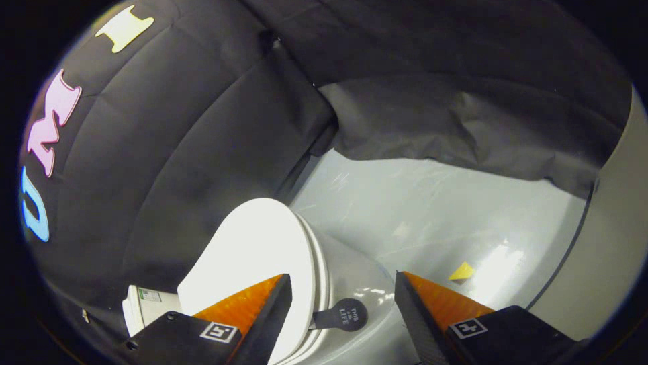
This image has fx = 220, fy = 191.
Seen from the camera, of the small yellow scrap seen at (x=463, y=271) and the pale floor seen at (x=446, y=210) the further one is the pale floor.
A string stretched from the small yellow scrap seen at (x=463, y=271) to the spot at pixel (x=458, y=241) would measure 8.3 centimeters.
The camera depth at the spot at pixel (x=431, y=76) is 47.9 centimeters.
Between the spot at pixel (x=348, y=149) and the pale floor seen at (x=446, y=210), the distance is 47.9 centimeters.
